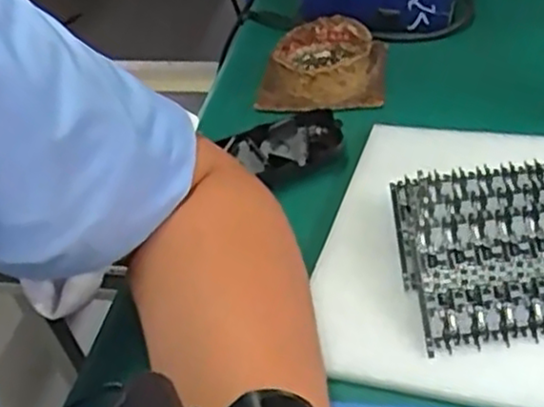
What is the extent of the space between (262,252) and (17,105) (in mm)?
153

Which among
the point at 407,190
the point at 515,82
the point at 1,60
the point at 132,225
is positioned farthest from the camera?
the point at 515,82

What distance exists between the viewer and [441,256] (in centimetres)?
41.0

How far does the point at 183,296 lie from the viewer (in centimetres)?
38.8

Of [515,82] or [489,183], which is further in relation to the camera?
[515,82]

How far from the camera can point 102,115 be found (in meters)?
0.332

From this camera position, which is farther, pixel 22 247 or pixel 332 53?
pixel 332 53

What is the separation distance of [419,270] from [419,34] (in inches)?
12.26

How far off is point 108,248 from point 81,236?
0.082 ft

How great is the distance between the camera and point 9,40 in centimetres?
29.8

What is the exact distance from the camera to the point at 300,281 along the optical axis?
380mm

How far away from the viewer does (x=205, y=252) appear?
1.309 feet

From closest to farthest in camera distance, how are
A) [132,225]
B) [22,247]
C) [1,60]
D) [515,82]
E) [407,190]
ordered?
[1,60], [22,247], [132,225], [407,190], [515,82]

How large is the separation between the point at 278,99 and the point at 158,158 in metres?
0.254

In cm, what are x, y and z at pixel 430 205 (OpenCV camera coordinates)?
(9.6, 0.1, 42.8)

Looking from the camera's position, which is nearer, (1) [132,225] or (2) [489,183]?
(1) [132,225]

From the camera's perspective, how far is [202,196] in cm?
41.3

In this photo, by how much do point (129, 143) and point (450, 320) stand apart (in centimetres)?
19.9

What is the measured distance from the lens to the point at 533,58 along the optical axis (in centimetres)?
61.3

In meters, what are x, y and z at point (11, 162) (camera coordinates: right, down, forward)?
(-0.108, -0.017, 0.305)

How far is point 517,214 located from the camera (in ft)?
1.348

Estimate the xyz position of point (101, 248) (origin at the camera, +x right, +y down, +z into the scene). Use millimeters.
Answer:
(-84, 22, 364)

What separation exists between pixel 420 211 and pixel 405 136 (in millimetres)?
118
